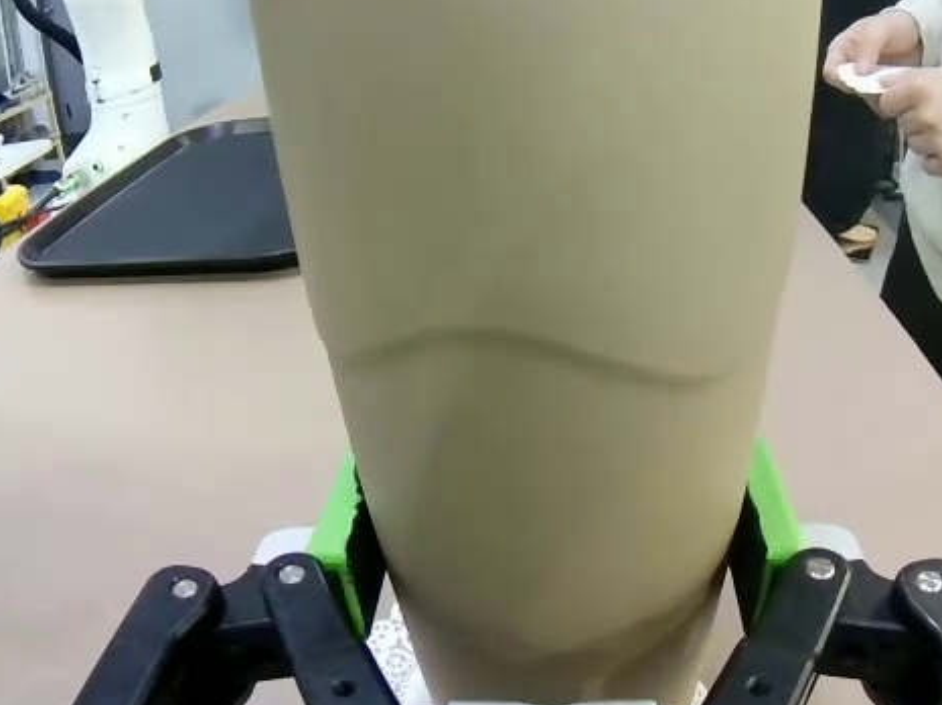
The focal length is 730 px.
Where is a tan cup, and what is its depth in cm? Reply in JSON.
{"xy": [541, 140], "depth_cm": 6.8}
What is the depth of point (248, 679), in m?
0.094
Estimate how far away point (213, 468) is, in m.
0.252
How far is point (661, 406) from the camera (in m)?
0.086
